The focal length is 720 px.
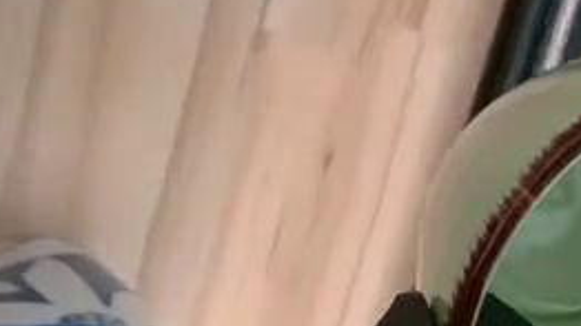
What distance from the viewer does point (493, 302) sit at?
98mm

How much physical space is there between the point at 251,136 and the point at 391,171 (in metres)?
0.069

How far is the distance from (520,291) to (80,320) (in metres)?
0.111

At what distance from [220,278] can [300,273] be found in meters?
0.037

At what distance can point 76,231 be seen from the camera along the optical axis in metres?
0.289

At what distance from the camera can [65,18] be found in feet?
0.888

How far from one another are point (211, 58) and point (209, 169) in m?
0.045

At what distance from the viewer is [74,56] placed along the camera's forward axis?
0.902 feet

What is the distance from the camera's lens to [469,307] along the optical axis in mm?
89

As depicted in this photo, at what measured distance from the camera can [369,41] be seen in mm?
312

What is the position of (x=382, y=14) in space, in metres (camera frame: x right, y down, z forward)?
(0.041, -0.064, 0.311)

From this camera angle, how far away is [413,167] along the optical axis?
1.092 feet

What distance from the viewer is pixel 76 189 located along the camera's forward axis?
0.286m

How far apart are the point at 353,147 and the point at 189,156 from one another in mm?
72

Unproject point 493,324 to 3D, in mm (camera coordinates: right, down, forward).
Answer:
(26, 21, 89)

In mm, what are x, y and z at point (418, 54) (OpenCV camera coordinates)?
(58, -49, 321)

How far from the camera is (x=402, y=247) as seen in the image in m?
0.342
